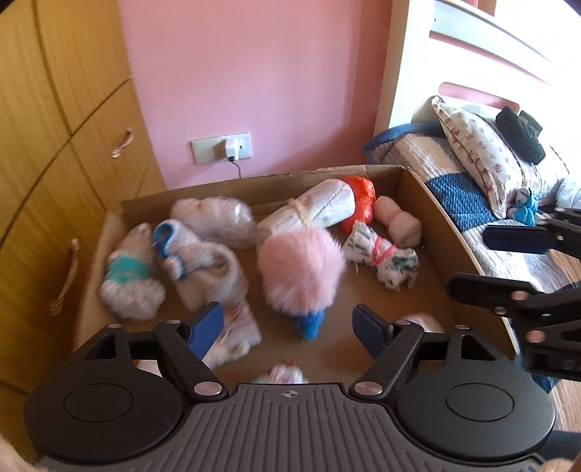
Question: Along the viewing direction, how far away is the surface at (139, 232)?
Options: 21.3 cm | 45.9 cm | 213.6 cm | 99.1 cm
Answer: 21.3 cm

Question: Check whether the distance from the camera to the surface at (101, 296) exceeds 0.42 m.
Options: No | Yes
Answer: No

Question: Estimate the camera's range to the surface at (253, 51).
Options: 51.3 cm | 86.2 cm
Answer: 51.3 cm

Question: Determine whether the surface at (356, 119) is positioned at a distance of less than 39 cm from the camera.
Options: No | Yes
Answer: No

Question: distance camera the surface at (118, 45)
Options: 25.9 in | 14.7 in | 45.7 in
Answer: 14.7 in

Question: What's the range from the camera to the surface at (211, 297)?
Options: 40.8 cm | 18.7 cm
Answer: 18.7 cm

